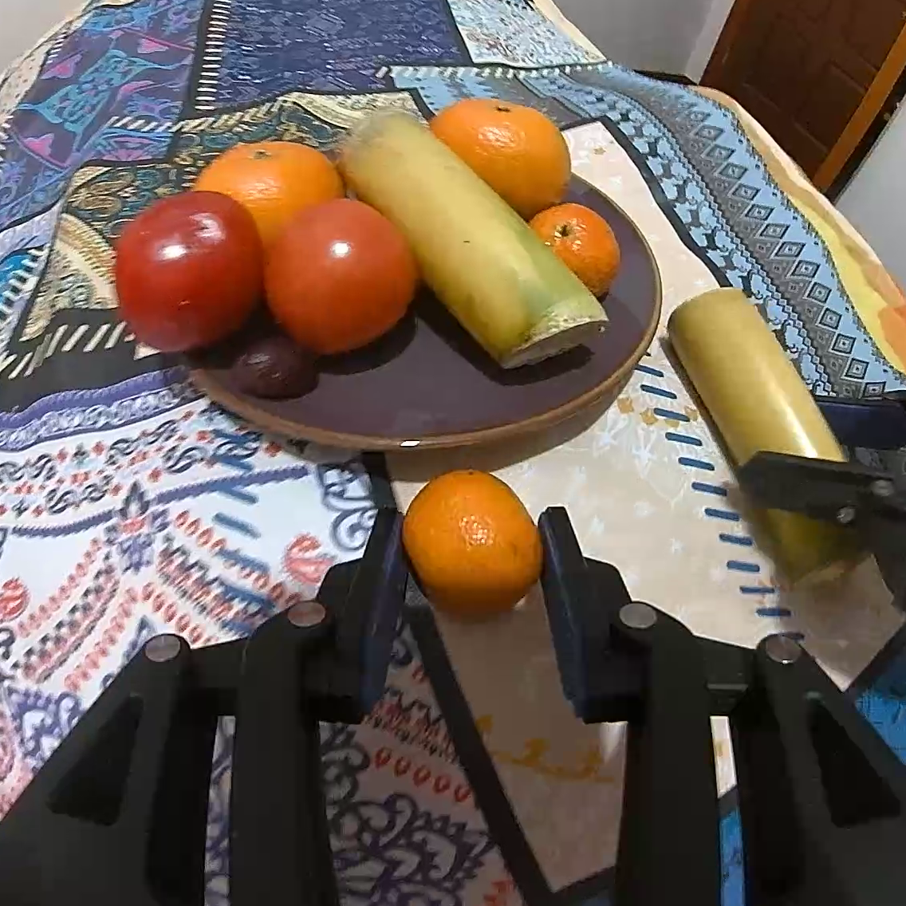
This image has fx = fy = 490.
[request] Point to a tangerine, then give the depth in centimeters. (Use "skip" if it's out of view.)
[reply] column 472, row 542, 9.8 cm
